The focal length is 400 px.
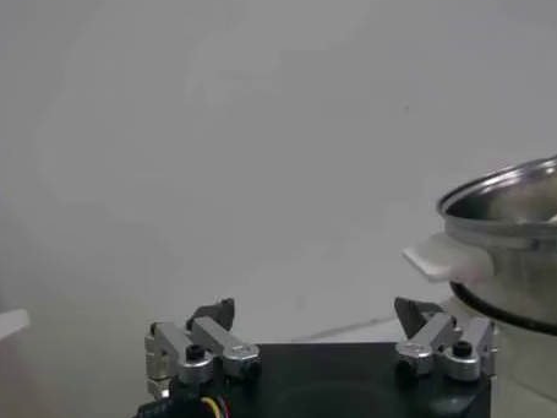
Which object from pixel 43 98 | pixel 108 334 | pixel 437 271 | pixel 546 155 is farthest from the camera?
pixel 108 334

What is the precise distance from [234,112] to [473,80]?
37.2cm

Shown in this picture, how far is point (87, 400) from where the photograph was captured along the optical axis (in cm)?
73.8

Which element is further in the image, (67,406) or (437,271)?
(67,406)

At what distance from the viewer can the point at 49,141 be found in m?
0.675

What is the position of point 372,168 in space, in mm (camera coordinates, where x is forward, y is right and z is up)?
(635, 151, 64)

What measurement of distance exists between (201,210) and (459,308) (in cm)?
44.7

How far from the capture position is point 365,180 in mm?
639

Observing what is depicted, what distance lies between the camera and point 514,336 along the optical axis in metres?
0.271

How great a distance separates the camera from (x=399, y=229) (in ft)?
2.118

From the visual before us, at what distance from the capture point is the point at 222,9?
620 millimetres

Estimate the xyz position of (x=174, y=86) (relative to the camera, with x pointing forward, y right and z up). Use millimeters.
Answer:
(643, -164, 193)

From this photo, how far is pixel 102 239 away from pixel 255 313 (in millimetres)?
288

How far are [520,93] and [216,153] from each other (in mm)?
484

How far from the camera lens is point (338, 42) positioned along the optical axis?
612mm

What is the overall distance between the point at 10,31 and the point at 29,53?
4.5 cm

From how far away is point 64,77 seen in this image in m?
0.657

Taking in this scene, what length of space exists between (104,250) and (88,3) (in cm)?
39.6

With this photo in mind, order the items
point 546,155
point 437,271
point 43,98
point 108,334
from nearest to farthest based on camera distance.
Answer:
point 437,271 < point 546,155 < point 43,98 < point 108,334

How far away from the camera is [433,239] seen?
13.22 inches

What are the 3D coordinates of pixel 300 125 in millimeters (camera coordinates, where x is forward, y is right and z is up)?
(635, 36, 131)

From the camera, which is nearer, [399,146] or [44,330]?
[399,146]

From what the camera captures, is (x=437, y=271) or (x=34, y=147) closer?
(x=437, y=271)
